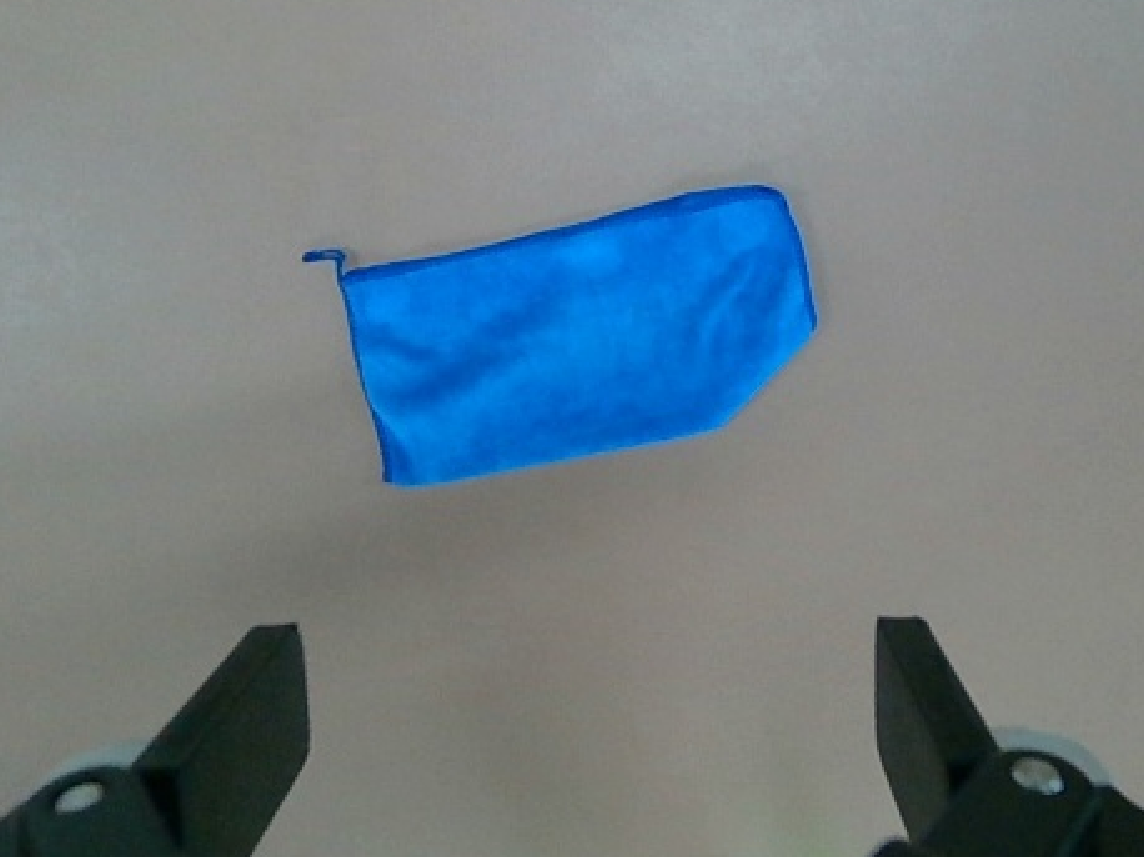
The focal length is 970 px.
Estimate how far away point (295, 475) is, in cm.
64.2
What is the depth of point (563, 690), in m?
0.662
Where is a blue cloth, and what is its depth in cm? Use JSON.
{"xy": [625, 331], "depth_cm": 62.5}
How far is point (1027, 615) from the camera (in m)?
0.649
